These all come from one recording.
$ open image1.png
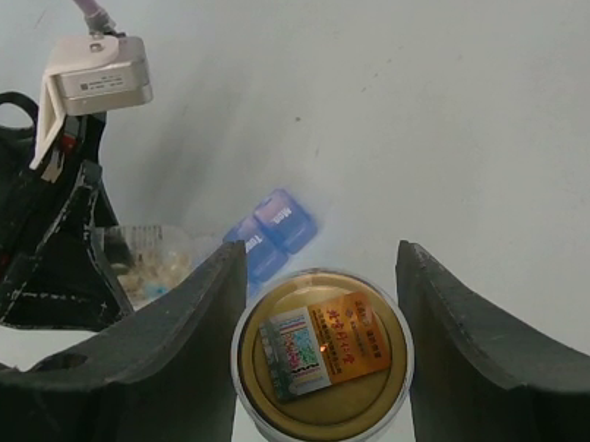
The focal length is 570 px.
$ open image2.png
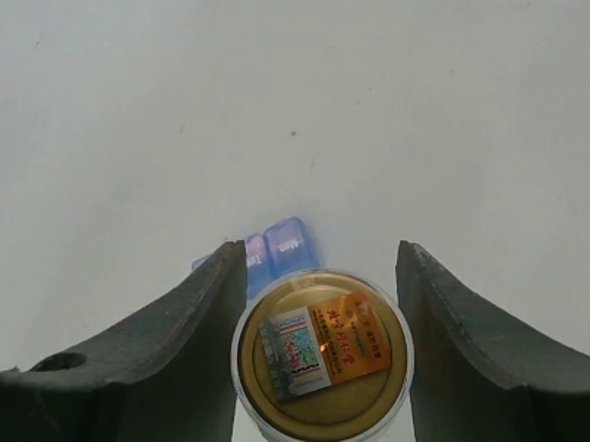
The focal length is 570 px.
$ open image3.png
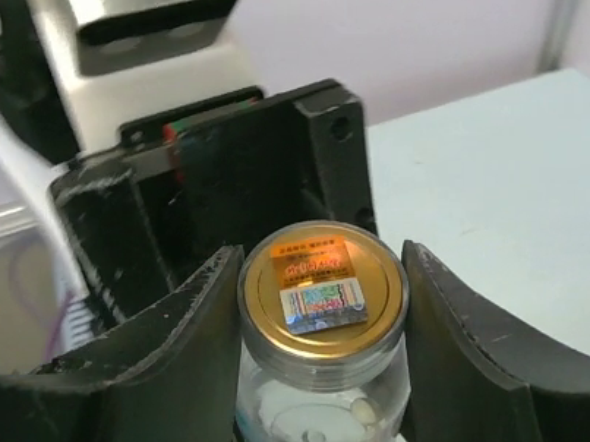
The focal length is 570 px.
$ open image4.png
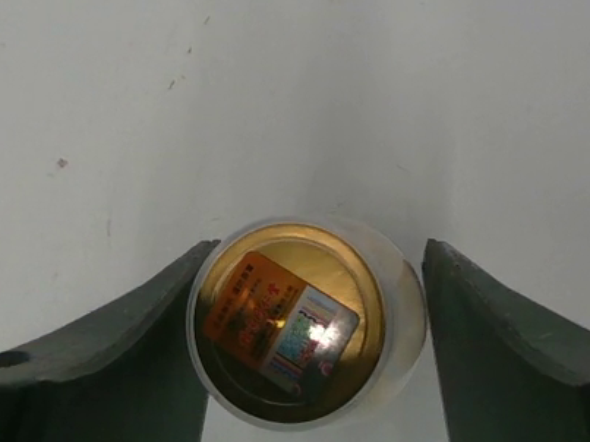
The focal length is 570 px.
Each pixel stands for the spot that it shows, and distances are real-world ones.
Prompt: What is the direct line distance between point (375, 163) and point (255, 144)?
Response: 4.8cm.

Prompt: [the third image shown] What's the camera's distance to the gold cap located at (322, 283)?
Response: 13.5cm.

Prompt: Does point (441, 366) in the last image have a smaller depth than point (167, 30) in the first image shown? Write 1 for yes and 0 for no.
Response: 1

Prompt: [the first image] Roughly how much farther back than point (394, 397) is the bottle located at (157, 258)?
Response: 23.2cm.

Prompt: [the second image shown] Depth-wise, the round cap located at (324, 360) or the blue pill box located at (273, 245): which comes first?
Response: The round cap.

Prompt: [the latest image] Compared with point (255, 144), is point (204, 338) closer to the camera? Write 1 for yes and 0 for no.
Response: 1

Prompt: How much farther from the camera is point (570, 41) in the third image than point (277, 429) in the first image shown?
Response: 83.8cm.

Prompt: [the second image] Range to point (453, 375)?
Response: 8.6cm.

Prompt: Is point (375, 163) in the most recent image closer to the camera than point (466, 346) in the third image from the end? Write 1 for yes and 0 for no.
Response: 0

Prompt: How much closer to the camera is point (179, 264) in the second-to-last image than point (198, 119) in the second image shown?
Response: 29.0cm.

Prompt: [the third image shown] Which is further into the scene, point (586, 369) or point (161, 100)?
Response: Point (161, 100).

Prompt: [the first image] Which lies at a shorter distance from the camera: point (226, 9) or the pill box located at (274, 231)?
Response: The pill box located at (274, 231).

